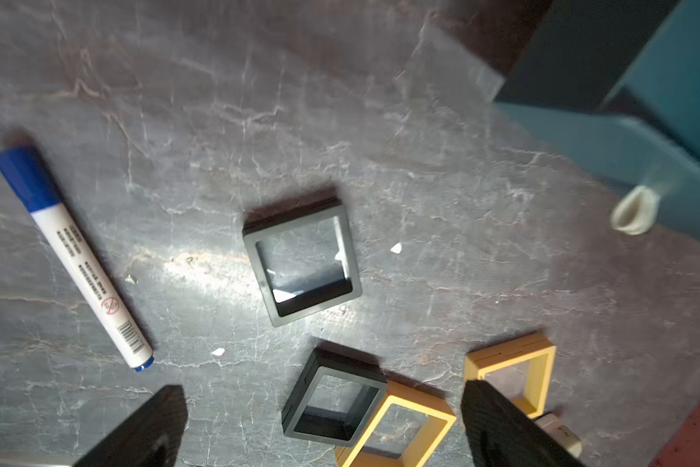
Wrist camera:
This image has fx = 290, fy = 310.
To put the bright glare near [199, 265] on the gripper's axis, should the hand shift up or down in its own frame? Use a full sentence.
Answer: For pointing at the bright glare near [199, 265], the required vertical shift in the tool frame is down.
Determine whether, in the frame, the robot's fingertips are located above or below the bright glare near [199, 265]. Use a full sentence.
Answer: In the frame, the robot's fingertips are below the bright glare near [199, 265].
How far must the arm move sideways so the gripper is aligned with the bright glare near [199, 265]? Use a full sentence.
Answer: Seen from the wrist camera, the bright glare near [199, 265] is offset from the fingertips by 8.7 cm to the left.
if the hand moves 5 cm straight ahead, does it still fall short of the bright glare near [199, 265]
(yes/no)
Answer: Yes.
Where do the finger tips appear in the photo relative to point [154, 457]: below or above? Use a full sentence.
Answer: The finger tips appear above point [154, 457] in the photo.
